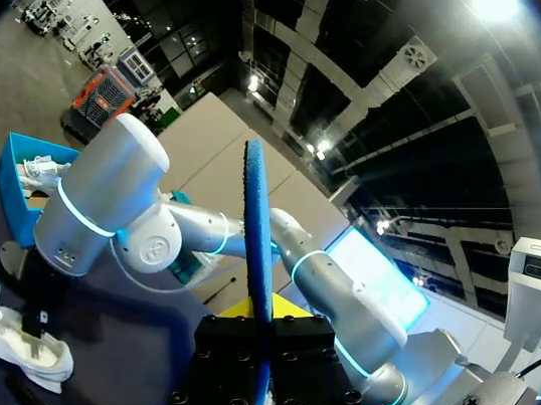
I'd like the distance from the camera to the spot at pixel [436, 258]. 6.27 metres.
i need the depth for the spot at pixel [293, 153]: 8.98 metres.
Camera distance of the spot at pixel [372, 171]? 6.84 metres.
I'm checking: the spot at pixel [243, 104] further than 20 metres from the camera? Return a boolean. False
